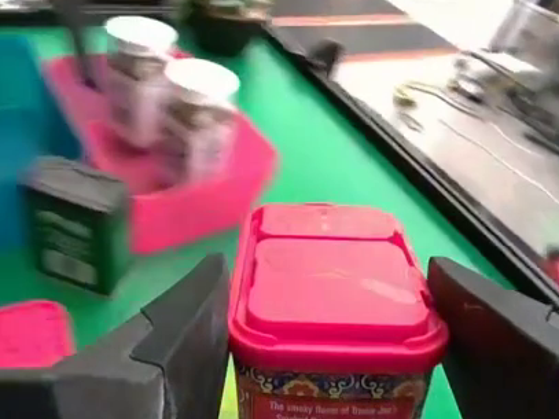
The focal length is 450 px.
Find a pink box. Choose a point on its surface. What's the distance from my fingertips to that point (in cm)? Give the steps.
Where the fingertips would meet: at (332, 274), depth ≈ 10.9 cm
Pink box: at (335, 326), depth ≈ 8.3 cm
Ahead = object depth − fingertip depth = 8.3 − 10.9 = -2.6 cm
Right of the fingertips ≈ -0.2 cm
Down from the fingertips ≈ 0.5 cm
Distance = √(ahead² + right² + down²) = √((-2.6)² + (-0.2)² + 0.5²) = 2.7 cm
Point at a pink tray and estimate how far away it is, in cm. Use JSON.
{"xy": [15, 335], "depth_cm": 18.3}
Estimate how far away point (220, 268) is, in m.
0.098
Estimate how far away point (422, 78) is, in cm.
280.9
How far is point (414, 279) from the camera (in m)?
0.095
